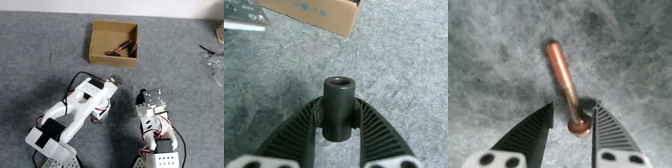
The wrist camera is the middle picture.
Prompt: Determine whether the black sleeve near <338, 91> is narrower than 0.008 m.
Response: No

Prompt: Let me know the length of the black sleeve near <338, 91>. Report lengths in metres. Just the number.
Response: 0.040

